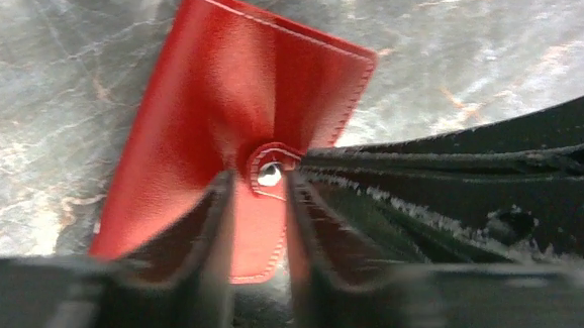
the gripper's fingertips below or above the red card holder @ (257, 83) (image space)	below
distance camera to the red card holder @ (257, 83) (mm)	147
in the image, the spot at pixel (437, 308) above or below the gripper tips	below
